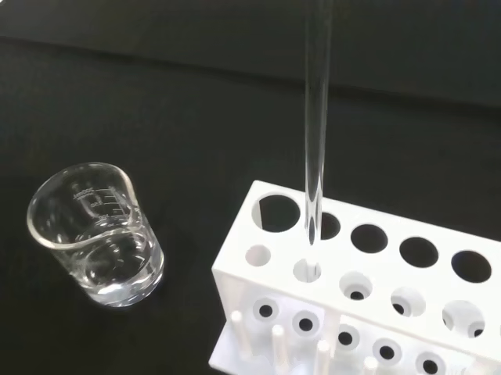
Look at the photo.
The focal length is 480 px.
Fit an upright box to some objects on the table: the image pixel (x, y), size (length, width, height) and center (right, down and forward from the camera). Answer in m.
clear glass beaker: [89, 216], [0.068, 0.067, 0.100], [-0.105, 0.041, 0.350] m

